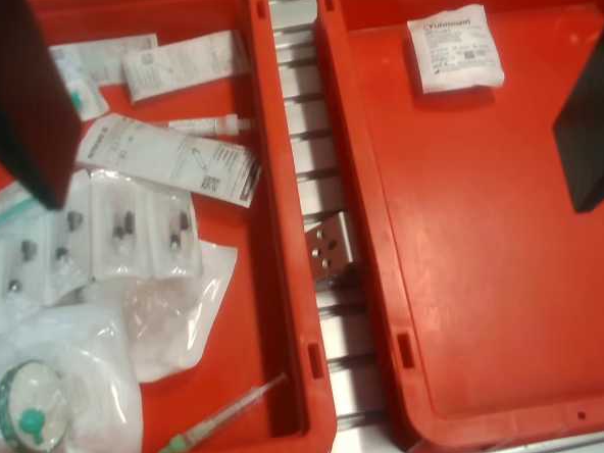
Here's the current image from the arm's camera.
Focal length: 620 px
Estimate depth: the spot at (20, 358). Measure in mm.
Its depth is about 410 mm.
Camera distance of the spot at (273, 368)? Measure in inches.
Around 17.7 in.
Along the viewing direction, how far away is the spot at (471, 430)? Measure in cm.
The depth is 35.9 cm.
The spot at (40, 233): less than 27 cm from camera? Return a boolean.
False
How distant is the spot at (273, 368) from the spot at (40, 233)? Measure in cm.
They're about 19.6 cm apart.
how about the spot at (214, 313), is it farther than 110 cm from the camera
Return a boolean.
False
